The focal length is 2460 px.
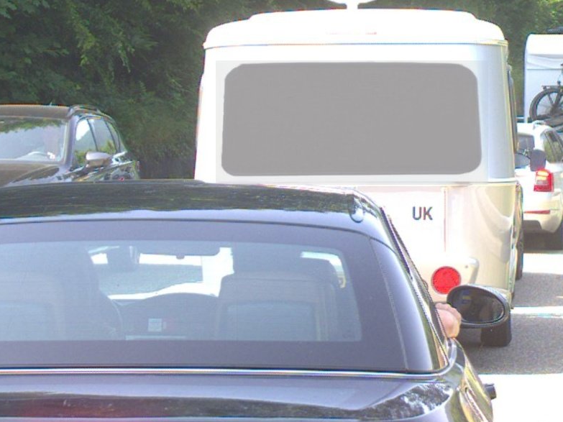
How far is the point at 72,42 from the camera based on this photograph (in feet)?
120

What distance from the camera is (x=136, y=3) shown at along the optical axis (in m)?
38.8

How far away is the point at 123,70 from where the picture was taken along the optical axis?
39005 mm

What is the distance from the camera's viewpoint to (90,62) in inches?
1552

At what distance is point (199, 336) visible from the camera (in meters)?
7.45

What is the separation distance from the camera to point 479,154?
14570 millimetres

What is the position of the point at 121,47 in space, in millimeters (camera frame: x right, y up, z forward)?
(-2412, 2463, 37206)

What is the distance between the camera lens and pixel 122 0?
39.1 metres

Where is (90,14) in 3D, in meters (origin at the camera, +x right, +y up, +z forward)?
(-2.80, 2.85, 36.09)

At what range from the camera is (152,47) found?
3777cm

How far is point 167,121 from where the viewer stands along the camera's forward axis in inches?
1605
